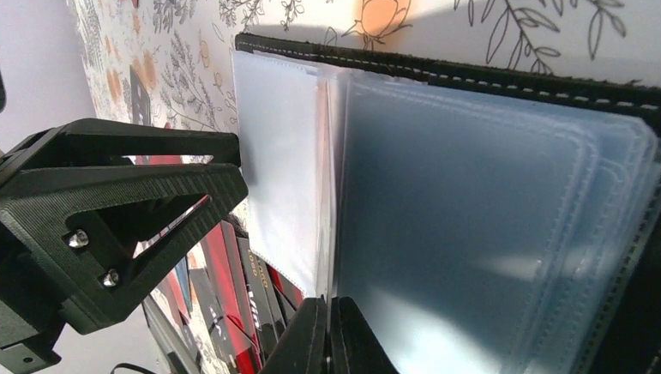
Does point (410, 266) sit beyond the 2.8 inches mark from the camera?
yes
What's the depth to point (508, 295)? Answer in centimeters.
8.0 centimeters
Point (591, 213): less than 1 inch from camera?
no
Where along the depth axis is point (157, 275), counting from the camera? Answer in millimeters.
156 millimeters
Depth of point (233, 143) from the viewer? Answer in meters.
0.173 meters
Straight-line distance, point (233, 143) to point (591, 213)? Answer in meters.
0.144 meters
